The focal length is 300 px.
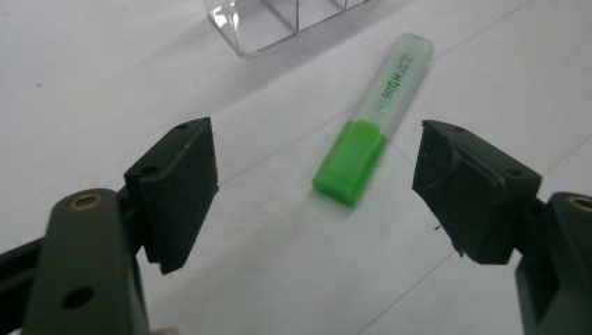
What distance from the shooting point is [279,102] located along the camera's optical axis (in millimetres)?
183

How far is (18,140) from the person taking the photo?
0.171 metres

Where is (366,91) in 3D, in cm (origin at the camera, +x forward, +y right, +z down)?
(17.5, 4.1, -4.4)

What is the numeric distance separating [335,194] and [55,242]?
4.38 inches

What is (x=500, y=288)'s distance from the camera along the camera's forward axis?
0.133 metres

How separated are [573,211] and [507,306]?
0.085 meters

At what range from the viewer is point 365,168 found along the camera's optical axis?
0.152 metres

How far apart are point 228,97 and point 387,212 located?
114mm

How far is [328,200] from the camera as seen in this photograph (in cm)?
15.3

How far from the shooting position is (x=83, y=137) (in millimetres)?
172

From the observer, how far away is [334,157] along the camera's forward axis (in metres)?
0.154

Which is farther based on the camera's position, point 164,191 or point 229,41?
point 229,41

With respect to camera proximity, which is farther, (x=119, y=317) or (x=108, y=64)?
(x=108, y=64)

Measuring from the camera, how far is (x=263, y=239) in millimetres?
144

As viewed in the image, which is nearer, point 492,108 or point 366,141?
point 366,141

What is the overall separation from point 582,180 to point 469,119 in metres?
0.062

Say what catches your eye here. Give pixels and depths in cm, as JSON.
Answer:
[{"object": "highlighter", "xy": [370, 122], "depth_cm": 16.1}]

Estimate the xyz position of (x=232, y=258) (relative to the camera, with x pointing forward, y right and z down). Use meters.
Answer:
(0.140, -0.029, 0.042)
